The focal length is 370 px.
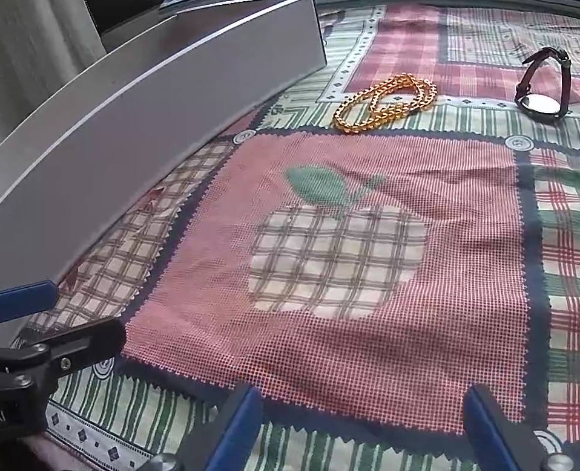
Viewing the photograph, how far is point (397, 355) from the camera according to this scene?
0.16 m

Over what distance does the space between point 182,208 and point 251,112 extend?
0.15m

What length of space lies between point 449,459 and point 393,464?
0.03 m

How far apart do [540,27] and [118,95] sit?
0.56 metres

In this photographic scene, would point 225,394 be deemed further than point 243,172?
No

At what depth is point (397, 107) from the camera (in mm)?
316

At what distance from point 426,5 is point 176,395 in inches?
25.96

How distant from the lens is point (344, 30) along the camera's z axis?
51.4 cm

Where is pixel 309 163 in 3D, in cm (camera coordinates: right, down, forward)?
(1.4, -5.7, 29.3)

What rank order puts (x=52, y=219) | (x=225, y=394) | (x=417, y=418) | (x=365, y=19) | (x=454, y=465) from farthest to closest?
(x=365, y=19) > (x=52, y=219) > (x=225, y=394) > (x=417, y=418) > (x=454, y=465)

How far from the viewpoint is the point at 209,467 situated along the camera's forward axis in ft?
0.24

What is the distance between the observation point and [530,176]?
0.22 meters

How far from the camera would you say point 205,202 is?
296mm

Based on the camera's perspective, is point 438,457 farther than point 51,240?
No

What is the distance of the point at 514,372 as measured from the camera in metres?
0.14

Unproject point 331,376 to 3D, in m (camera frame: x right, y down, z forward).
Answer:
(0.018, 0.066, 0.166)

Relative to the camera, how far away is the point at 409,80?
1.139ft

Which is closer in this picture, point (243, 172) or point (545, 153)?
point (545, 153)

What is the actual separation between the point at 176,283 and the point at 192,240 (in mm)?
37

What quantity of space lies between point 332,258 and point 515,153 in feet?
0.54

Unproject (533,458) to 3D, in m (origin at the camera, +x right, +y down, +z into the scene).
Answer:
(0.054, 0.051, 0.060)

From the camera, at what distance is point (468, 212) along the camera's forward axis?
0.703 ft

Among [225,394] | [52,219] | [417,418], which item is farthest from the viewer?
[52,219]
